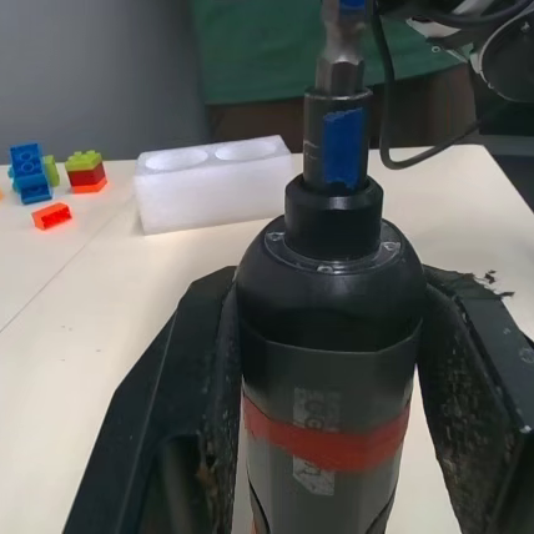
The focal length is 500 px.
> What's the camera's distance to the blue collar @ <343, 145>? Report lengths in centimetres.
7.0 centimetres
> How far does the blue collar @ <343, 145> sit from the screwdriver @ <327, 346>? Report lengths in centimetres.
2.9 centimetres
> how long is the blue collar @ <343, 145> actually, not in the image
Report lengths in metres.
0.010 metres
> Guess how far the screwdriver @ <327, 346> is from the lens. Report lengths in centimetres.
7.2 centimetres
